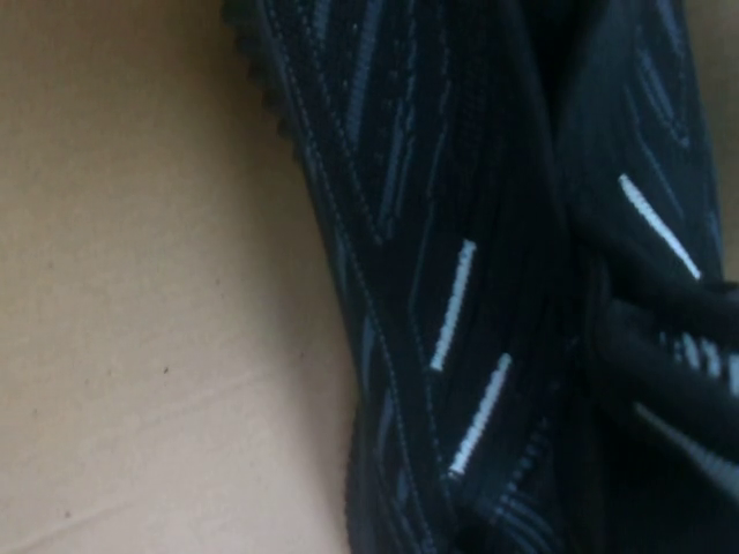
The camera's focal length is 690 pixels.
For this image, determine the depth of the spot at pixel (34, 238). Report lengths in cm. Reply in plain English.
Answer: The spot at pixel (34, 238) sits about 17.3 centimetres away.
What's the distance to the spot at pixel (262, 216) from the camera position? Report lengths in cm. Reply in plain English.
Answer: Estimated at 19.9 centimetres.
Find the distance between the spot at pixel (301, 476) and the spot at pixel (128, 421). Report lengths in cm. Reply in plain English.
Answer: Best guess: 5.1 centimetres.
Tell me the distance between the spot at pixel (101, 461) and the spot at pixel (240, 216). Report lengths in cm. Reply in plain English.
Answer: Somewhere around 7.4 centimetres.
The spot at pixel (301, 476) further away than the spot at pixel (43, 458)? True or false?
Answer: true
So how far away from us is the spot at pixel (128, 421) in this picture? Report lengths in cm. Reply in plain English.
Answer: Roughly 18.2 centimetres.
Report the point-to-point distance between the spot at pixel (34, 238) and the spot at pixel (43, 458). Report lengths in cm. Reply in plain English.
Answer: My estimate is 5.5 centimetres.
